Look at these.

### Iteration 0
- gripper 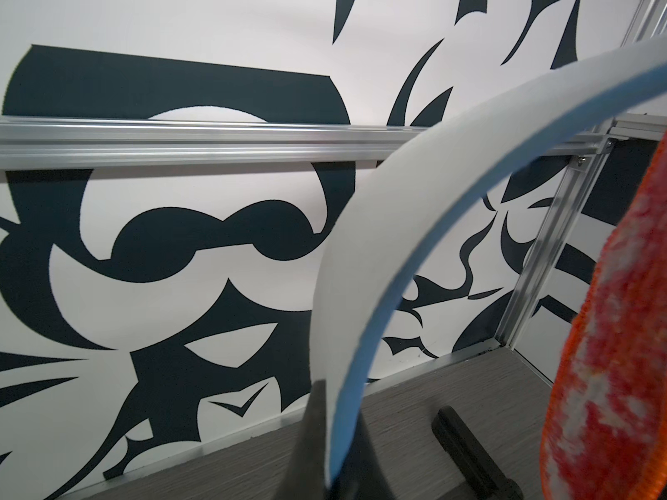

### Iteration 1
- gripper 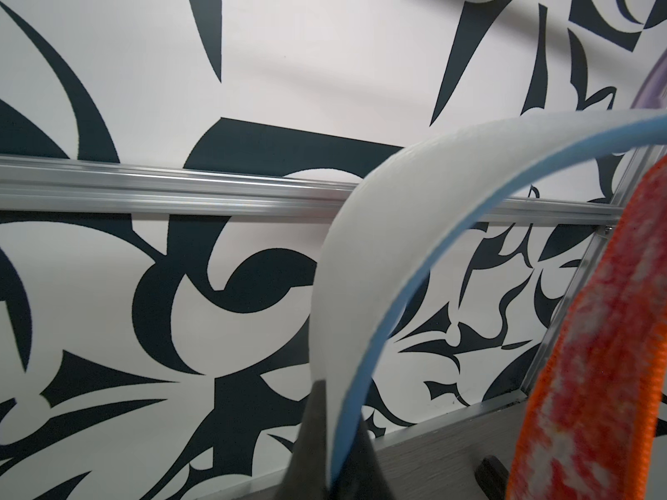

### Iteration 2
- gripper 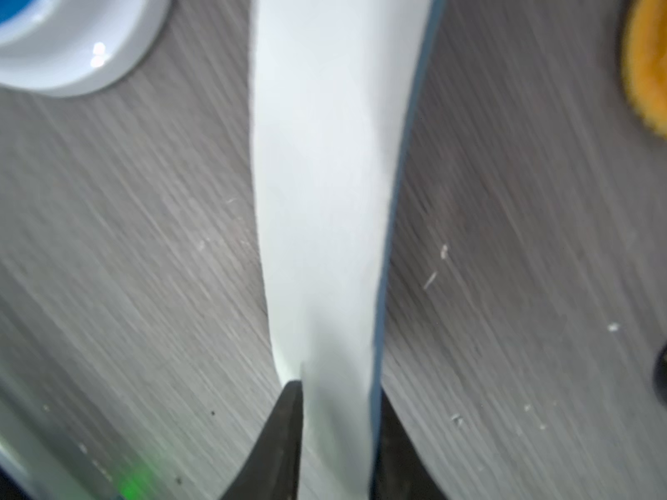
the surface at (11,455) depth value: 12 cm
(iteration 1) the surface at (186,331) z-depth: 31 cm
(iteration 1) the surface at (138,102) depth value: 22 cm
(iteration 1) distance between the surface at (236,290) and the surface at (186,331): 7 cm
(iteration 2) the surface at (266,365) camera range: 11 cm
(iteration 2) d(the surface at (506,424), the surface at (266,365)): 10 cm
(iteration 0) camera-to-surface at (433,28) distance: 30 cm
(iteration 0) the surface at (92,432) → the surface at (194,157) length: 35 cm
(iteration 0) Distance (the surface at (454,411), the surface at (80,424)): 51 cm
